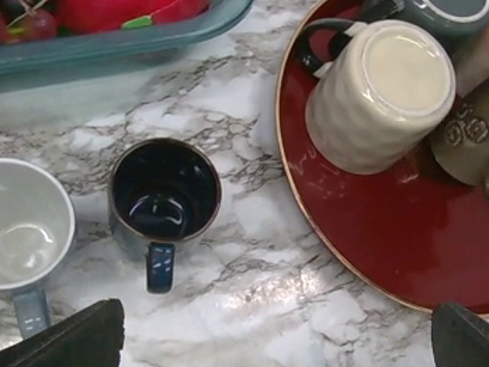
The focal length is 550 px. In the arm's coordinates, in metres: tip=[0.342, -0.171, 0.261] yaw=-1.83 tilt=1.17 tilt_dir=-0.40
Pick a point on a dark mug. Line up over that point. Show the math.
Dark mug: pixel (165, 193)
Spot straight below the gripper: (179, 365)
Offset right in the image ≈ -0.019 m
Offset up in the image ≈ 0.113 m
Image right, in the arm's axes = (cos(yaw), sin(yaw)) = (cos(-1.83), sin(-1.83)) = (-0.256, -0.967)
Image up, in the arm's axes = (-sin(yaw), cos(yaw)) = (0.967, -0.256)
Move = offset right · image right + offset up · image up = -0.019 · (-0.256, -0.967) + 0.113 · (0.967, -0.256) = (0.114, -0.011) m
Goal = tip + move = (0.342, -0.171) + (0.114, -0.011) = (0.456, -0.182) m
Distance to move = √(0.114² + (-0.011)²) = 0.115 m
Lined up already (within 0.02 m)? 0.115 ≥ 0.02, so no
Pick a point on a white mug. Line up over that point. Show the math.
White mug: pixel (0, 225)
Spot straight below the gripper: (179, 365)
Offset right in the image ≈ -0.117 m
Offset up in the image ≈ 0.083 m
Image right, in the arm's axes = (cos(yaw), sin(yaw)) = (cos(-1.83), sin(-1.83)) = (-0.256, -0.967)
Image up, in the arm's axes = (-sin(yaw), cos(yaw)) = (0.967, -0.256)
Move = offset right · image right + offset up · image up = -0.117 · (-0.256, -0.967) + 0.083 · (0.967, -0.256) = (0.110, 0.092) m
Goal = tip + move = (0.342, -0.171) + (0.110, 0.092) = (0.452, -0.079) m
Distance to move = √(0.110² + 0.092²) = 0.143 m
Lined up already (within 0.02 m)? 0.143 ≥ 0.02, so no
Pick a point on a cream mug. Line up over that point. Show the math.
Cream mug: pixel (384, 94)
Spot straight below the gripper: (179, 365)
Offset right in the image ≈ 0.113 m
Offset up in the image ≈ 0.171 m
Image right, in the arm's axes = (cos(yaw), sin(yaw)) = (cos(-1.83), sin(-1.83)) = (-0.256, -0.967)
Image up, in the arm's axes = (-sin(yaw), cos(yaw)) = (0.967, -0.256)
Move = offset right · image right + offset up · image up = 0.113 · (-0.256, -0.967) + 0.171 · (0.967, -0.256) = (0.136, -0.153) m
Goal = tip + move = (0.342, -0.171) + (0.136, -0.153) = (0.478, -0.324) m
Distance to move = √(0.136² + (-0.153)²) = 0.205 m
Lined up already (within 0.02 m)? 0.205 ≥ 0.02, so no
